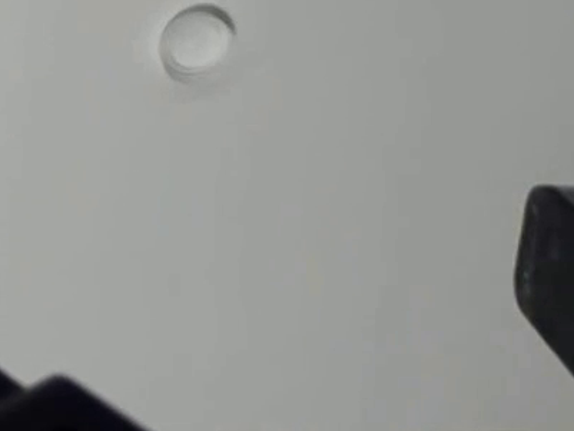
Give me the direct distance from the spot at column 467, row 282 to the spot at column 186, row 108. (in centimeters) Return JSON.
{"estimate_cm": 20.0}
How far off is the spot at column 261, row 259 from the spot at column 261, row 325? (in centimeters) Return JSON.
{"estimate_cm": 4.4}
What is the depth value of the spot at column 261, row 325? (in centimeters) Return JSON.
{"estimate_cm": 52.4}
I'd like to know which is nearer the camera: the spot at column 186, row 108 or the spot at column 467, row 282. Return JSON.
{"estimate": "spot at column 186, row 108"}
The spot at column 345, row 60 is how far from the camera? (in centimeters) Return JSON.
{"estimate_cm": 44.7}
which is nearer, the spot at column 261, row 259 or the spot at column 534, row 371
Return JSON.
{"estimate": "spot at column 261, row 259"}
Compute the depth of the spot at column 490, row 279 in camera coordinates. (in centimeters) Return JSON.
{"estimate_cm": 56.0}
